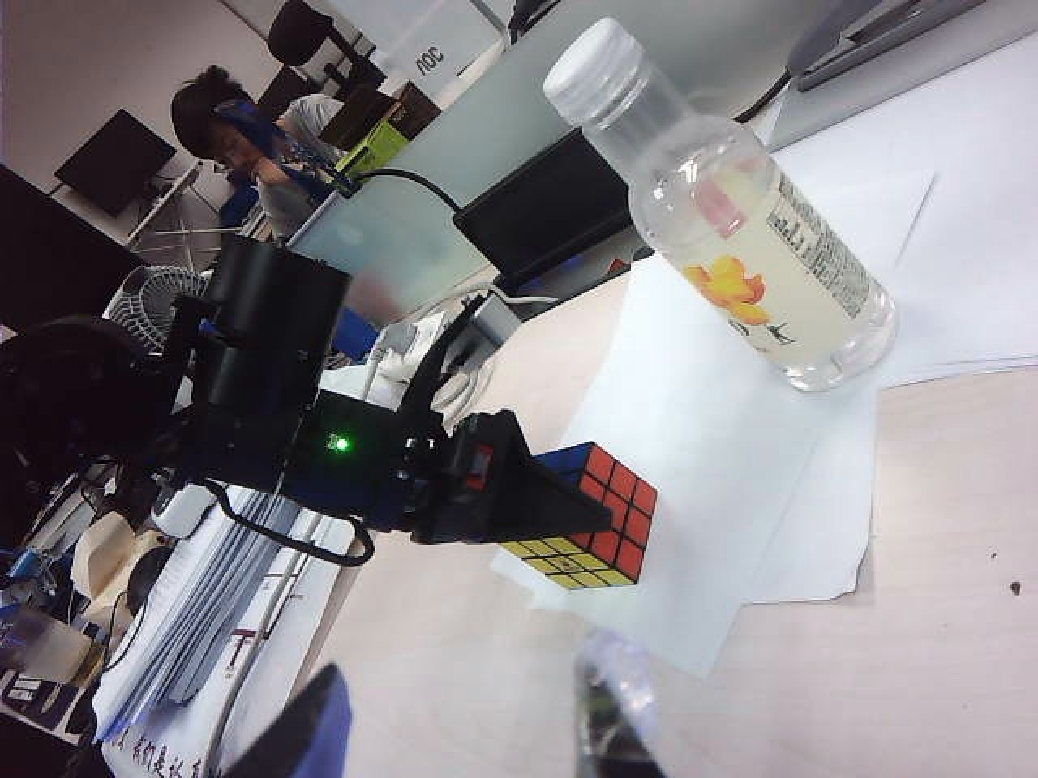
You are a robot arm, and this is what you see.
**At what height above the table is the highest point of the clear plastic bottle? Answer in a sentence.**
Its top is 0.199 m up.

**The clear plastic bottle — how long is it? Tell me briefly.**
0.204 m end to end.

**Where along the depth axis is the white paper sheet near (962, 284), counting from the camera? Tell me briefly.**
0.350 m or so.

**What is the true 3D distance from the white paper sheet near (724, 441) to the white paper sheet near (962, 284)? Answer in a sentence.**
It's about 0.137 m.

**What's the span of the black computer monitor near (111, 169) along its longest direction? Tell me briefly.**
close to 0.525 m

